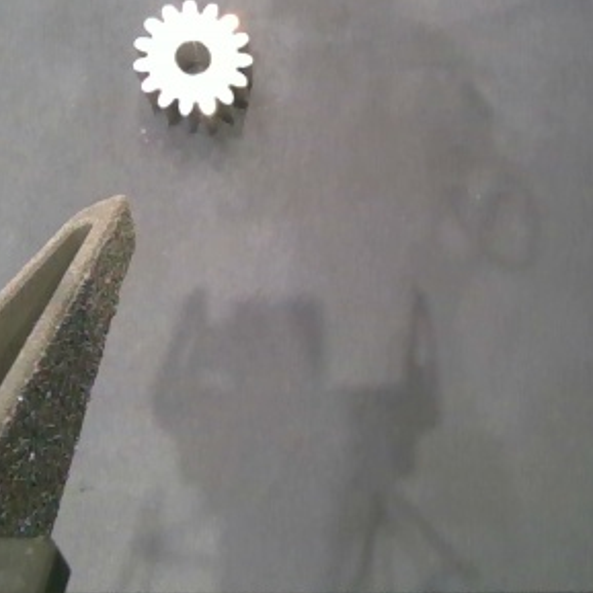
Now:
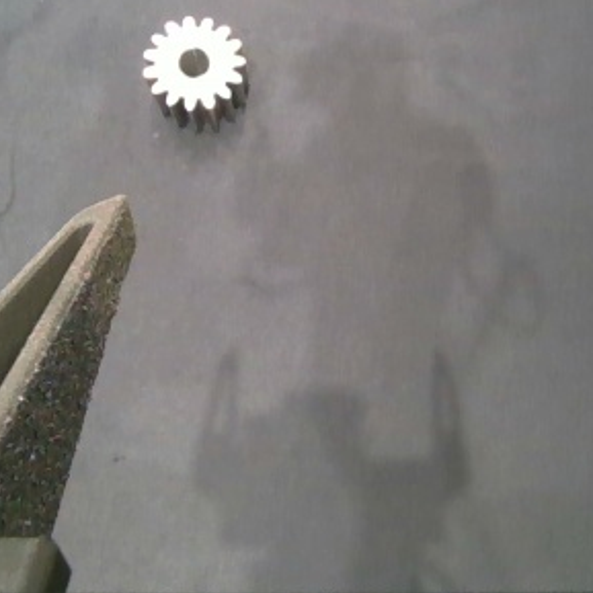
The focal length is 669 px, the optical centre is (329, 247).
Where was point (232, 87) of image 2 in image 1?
[235, 90]
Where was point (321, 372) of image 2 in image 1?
[310, 408]
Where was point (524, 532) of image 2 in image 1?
[506, 582]
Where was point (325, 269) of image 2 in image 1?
[322, 297]
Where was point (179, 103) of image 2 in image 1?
[173, 105]
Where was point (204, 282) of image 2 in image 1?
[189, 302]
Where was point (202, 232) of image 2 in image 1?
[189, 246]
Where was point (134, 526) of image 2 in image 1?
[100, 560]
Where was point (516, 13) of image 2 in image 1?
[554, 21]
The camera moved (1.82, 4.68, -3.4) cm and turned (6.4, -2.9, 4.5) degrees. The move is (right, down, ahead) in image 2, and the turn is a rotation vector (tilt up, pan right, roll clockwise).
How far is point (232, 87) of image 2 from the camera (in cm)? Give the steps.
In image 1: (235, 90)
Lens distortion: small
Corrected for the turn = (235, 90) rotated by (-6.4, 2.9, -4.5) degrees = (262, 174)
Disparity in y = 174 - 87 = 87 px
Pixels from centre = 174 - 247 = -73 px
Depth = (focal length × move down - pixels from centre × move ahead) / disparity = (669 × 4.68 - (-73) × (-3.4)) / 87 = (3130.92 - 248.2) / 87 = 2882.72 / 87 = 33.1 cm
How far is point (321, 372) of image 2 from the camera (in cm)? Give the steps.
In image 1: (310, 408)
Lens distortion: small
Corrected for the turn = (310, 408) rotated by (-6.4, 2.9, -4.5) degrees = (360, 489)
Disparity in y = 489 - 372 = 117 px
Pixels from centre = 489 - 247 = 242 px
Depth = (focal length × move down - pixels from centre × move ahead) / disparity = (669 × 4.68 - 242 × (-3.4)) / 117 = (3130.92 - (-822.8)) / 117 = 3953.72 / 117 = 33.8 cm
